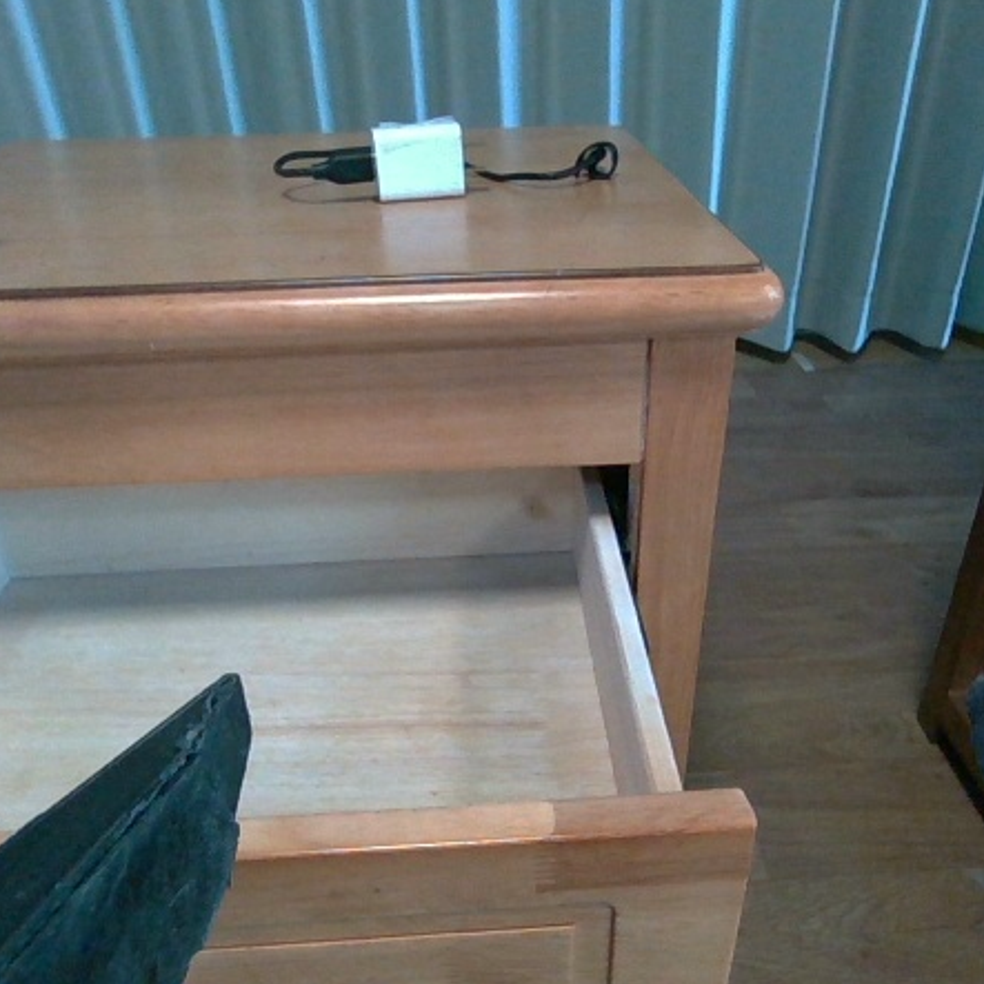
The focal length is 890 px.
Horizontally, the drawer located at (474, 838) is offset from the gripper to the left.
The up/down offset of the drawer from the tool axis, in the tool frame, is 12.6 centimeters down.
